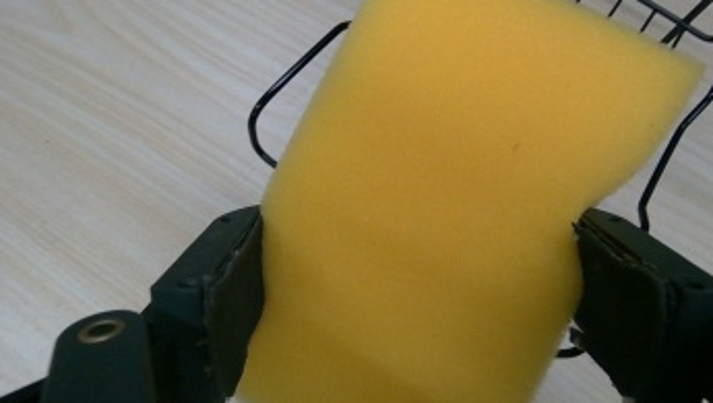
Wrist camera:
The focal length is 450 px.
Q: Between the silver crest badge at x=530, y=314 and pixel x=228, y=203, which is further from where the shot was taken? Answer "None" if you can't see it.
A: None
Q: quick q: the yellow sponge at x=453, y=238 under 4 cm from the cam? Write 1 for yes and 0 for no. Answer "None" if you can't see it.
A: 0
Q: Tell me the distance from the viewpoint to pixel x=325, y=325. Answer in cm.
A: 9.3 cm
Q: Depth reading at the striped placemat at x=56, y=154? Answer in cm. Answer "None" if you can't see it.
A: None
